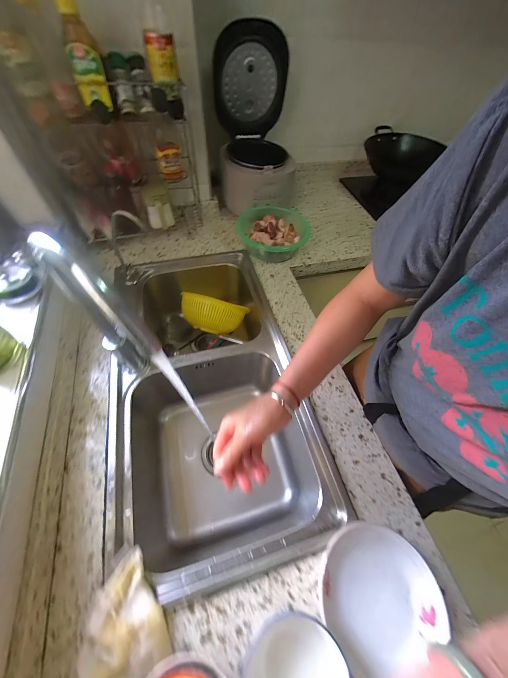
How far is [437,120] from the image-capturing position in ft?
3.457

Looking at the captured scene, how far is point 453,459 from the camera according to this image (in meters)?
0.280

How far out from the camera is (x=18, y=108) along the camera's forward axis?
1.606ft

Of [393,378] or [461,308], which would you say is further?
[393,378]

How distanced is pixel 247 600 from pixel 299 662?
88 millimetres

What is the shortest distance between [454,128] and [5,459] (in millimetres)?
1867

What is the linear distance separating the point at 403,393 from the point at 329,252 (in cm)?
59.3

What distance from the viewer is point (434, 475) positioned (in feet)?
1.223

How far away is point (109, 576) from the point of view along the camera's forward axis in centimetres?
34.8

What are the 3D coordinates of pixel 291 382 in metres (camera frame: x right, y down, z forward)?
(0.051, 0.060, 0.331)

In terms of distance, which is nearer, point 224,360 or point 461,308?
point 461,308

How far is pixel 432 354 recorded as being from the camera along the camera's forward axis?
253 millimetres

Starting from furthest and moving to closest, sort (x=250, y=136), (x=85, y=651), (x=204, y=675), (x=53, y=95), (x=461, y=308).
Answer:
(x=250, y=136), (x=53, y=95), (x=85, y=651), (x=204, y=675), (x=461, y=308)

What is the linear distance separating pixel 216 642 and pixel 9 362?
528 millimetres

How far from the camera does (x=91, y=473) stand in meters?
0.430

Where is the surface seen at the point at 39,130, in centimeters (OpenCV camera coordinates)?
(-45.3, -44.1, 52.1)

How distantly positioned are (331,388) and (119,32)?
0.997 metres

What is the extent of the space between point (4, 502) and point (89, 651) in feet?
0.718

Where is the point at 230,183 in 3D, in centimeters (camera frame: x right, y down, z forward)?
(-7.5, -49.8, 78.8)

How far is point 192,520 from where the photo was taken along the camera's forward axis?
0.551 metres

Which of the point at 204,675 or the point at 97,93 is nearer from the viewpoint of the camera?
the point at 204,675

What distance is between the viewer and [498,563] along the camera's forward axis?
57.3 centimetres

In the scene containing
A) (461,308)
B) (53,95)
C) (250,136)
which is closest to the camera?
(461,308)
